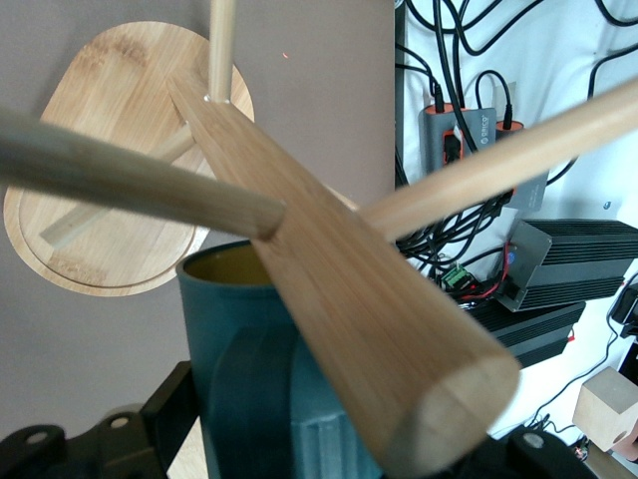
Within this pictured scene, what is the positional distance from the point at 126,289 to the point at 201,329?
10.16 inches

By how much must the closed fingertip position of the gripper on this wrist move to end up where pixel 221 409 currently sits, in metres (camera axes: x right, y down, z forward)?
(-0.014, -0.022, -0.071)

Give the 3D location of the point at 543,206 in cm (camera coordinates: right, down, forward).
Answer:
(31.2, -5.3, 54.0)

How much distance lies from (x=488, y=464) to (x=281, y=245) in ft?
0.258

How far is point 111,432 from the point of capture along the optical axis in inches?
4.07

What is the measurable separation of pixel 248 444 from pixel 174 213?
0.058m

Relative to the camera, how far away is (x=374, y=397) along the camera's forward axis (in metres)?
0.063

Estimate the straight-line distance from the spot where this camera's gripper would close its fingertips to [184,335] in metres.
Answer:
0.258

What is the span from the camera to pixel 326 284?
0.077 m

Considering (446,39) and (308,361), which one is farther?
(446,39)

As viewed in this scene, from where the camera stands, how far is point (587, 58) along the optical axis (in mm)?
436

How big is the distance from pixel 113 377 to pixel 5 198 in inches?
7.85

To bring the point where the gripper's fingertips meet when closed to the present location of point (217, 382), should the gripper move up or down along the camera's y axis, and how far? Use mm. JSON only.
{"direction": "up", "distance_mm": 29}

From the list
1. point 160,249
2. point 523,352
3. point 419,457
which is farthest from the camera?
point 523,352

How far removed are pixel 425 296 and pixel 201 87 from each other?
0.694 ft

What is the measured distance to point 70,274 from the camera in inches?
11.85

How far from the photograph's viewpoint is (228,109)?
0.183 metres

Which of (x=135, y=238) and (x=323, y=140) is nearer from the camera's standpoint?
(x=135, y=238)

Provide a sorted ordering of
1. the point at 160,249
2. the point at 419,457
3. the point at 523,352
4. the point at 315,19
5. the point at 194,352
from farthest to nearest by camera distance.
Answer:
the point at 523,352 → the point at 160,249 → the point at 315,19 → the point at 194,352 → the point at 419,457

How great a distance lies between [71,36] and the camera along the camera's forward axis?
0.786ft

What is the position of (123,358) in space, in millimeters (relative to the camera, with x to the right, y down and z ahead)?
(-192, 111, 370)

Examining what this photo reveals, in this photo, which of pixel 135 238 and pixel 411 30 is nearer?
pixel 135 238

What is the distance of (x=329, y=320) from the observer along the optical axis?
73mm

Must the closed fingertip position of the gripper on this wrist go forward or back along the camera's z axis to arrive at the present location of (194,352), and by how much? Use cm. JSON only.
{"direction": "back", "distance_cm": 4.9}

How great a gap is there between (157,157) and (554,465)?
28.2cm

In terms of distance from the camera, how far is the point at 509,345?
57.2 cm

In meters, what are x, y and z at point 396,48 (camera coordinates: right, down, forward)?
(0.066, -0.173, 0.340)
